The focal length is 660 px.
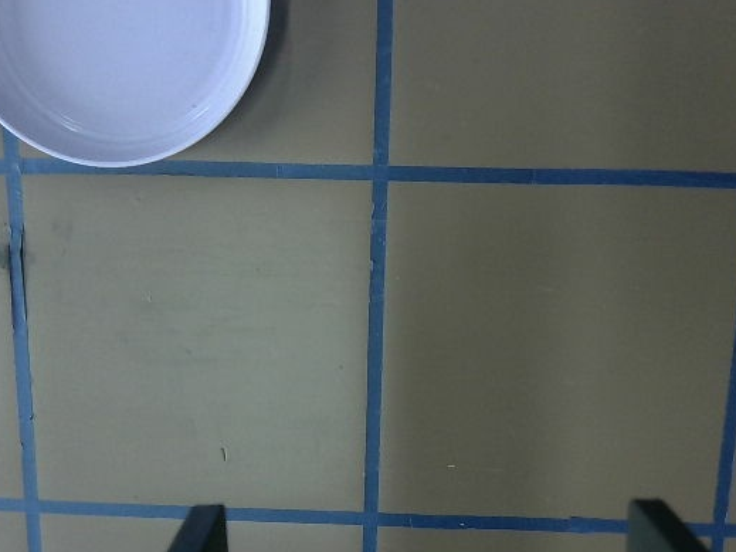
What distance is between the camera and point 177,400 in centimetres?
44.8

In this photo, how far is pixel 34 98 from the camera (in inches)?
16.26

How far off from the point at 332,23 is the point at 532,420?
0.288 m

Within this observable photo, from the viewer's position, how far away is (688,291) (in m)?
0.422

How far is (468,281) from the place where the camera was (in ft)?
1.401

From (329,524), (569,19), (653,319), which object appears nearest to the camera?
(569,19)

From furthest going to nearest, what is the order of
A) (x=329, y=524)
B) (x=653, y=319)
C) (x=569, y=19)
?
(x=329, y=524) > (x=653, y=319) > (x=569, y=19)

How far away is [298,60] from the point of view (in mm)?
410

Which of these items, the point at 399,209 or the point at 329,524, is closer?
the point at 399,209

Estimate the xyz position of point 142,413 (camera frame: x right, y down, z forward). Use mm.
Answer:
(-154, 94, 451)

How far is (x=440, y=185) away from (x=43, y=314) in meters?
0.279

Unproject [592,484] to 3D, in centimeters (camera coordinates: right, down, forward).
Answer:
(15.3, 14.2, 44.5)

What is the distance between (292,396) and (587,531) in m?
0.224

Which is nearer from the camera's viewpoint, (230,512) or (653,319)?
(653,319)

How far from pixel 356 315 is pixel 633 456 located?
0.688 feet

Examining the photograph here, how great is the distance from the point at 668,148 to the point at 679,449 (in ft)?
0.656

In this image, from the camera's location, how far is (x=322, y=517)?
0.457m

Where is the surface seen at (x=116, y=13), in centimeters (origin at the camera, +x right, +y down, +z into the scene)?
(-15.6, -16.3, 40.9)

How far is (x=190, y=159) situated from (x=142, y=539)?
269 millimetres

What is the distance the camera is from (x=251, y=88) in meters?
0.414

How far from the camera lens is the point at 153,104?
1.363ft

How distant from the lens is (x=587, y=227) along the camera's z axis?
0.418 metres

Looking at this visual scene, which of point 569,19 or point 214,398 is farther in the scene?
point 214,398
